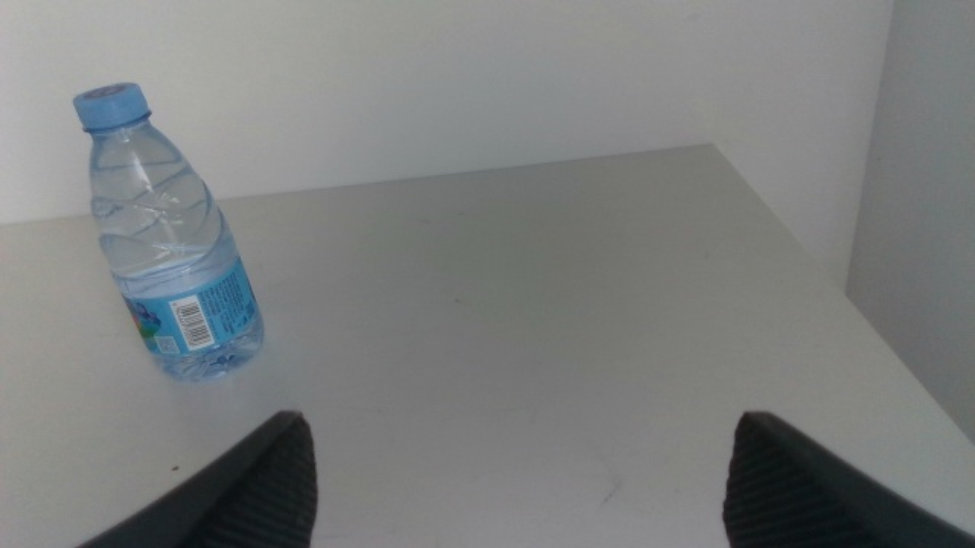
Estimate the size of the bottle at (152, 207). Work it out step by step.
Physical span ~ 16.6 cm
Edges: (103, 86), (221, 375)
Span in pixels = sqrt((221 - 103)**2 + (375 - 86)**2) = 312 px
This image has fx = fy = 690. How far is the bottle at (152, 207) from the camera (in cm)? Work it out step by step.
Depth = focal length * physical span / span in pixels = 690 * 16.6 / 312 = 36.7 cm
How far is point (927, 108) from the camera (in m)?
0.55
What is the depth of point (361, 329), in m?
0.43
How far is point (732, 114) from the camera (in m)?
0.61
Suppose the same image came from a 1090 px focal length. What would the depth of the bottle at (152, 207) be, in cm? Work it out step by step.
Depth = focal length * physical span / span in pixels = 1090 * 16.6 / 312 = 58.0 cm
